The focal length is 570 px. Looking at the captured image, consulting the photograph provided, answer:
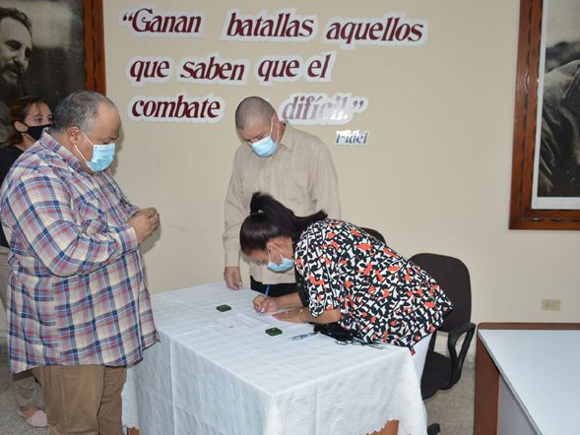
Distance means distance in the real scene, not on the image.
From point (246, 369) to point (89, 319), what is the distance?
526 millimetres

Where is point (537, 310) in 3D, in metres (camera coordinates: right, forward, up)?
(1.58, 3.62, -0.60)

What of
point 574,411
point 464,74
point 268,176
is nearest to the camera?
point 574,411

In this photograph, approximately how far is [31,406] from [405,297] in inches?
85.3

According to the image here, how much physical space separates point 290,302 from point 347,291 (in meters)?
0.44

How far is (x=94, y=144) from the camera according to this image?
1.83 m

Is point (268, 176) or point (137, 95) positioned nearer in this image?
point (268, 176)

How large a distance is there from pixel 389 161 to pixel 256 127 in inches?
49.8

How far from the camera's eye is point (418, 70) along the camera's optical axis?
11.3ft

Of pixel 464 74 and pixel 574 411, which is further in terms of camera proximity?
pixel 464 74

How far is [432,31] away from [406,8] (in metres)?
0.21

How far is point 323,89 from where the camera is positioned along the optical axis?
139 inches

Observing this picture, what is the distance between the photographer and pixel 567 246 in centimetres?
354

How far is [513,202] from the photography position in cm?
349

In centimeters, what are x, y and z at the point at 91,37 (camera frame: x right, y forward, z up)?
(-126, 362, 114)

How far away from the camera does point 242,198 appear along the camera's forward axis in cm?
285

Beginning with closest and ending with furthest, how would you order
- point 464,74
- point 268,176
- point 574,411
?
point 574,411 < point 268,176 < point 464,74

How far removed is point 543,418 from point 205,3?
9.75 feet

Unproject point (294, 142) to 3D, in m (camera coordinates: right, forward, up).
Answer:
(0.02, 2.76, 0.37)

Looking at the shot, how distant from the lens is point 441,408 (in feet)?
10.1

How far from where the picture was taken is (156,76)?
3641 mm

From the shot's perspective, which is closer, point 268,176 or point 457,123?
point 268,176

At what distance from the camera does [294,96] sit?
3.56 m
